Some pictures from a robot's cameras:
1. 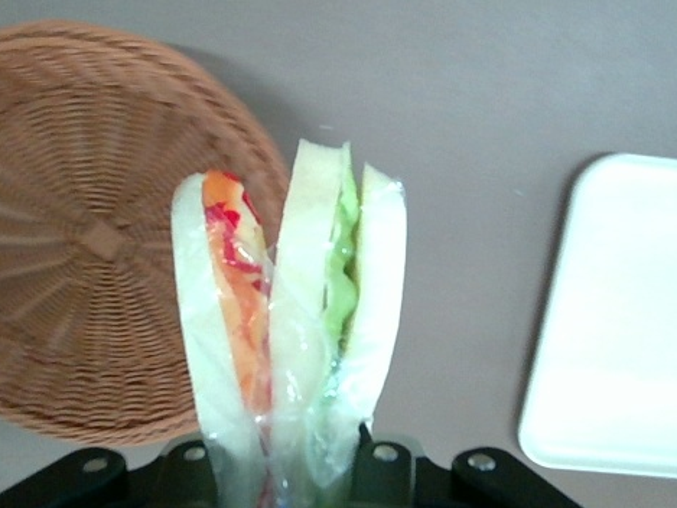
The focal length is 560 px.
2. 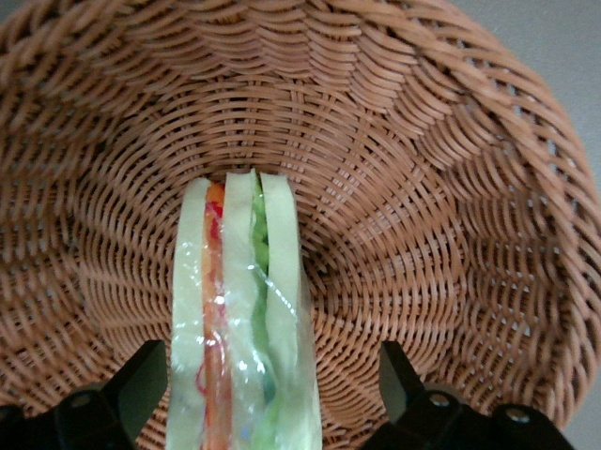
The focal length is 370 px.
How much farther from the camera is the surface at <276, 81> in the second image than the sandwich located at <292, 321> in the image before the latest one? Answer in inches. 1.3 in
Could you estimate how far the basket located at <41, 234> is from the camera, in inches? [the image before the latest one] 16.1 in
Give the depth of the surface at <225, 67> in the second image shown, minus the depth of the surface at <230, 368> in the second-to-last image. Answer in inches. 1.3 in
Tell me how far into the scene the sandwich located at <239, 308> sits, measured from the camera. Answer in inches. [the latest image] 5.3 in
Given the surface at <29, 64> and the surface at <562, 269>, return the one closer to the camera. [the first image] The surface at <29, 64>
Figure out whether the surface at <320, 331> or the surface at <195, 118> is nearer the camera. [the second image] The surface at <195, 118>
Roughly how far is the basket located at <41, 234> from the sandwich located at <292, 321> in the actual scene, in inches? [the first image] 13.8 in
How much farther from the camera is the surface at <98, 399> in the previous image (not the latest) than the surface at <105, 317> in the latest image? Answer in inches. 8.5 in
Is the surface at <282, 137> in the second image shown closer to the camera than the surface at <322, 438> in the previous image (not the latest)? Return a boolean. False
